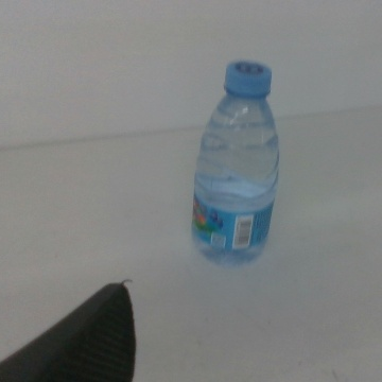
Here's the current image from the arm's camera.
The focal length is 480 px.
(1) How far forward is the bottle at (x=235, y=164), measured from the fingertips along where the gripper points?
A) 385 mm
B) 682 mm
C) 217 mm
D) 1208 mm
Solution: C
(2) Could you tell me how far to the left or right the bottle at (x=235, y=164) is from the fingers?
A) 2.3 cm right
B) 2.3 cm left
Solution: B
